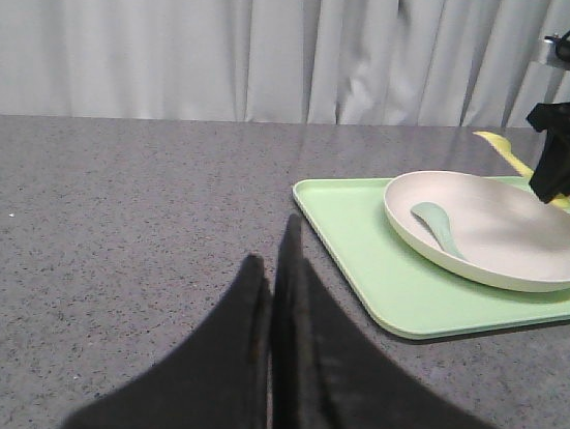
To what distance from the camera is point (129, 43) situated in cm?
69.9

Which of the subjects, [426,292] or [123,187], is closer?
[426,292]

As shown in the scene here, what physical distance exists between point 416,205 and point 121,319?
0.35 meters

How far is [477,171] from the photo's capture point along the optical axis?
756 mm

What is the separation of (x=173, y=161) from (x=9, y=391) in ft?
1.21

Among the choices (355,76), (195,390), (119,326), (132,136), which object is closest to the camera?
(195,390)

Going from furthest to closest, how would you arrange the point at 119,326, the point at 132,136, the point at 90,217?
the point at 132,136, the point at 90,217, the point at 119,326

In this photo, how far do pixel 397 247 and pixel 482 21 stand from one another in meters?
0.53

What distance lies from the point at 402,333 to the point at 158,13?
1.764ft

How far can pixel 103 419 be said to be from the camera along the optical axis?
5.7 centimetres

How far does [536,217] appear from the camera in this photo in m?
0.61

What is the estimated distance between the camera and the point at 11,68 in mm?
670

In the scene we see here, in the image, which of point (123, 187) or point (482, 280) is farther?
point (123, 187)

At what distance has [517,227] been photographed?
23.59 inches

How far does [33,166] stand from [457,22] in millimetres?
680

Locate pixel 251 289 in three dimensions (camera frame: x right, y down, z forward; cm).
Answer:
(-0.6, 1.5, 10.0)

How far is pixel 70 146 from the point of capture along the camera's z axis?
640mm

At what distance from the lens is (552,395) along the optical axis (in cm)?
38.3

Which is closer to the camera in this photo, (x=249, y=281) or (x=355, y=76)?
(x=249, y=281)

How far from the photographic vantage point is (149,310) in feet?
1.31

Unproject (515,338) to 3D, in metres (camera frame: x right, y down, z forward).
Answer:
(0.191, 0.102, 0.433)

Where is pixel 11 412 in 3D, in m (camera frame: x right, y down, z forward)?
(-0.161, 0.116, 0.310)

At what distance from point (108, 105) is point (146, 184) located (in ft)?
0.74
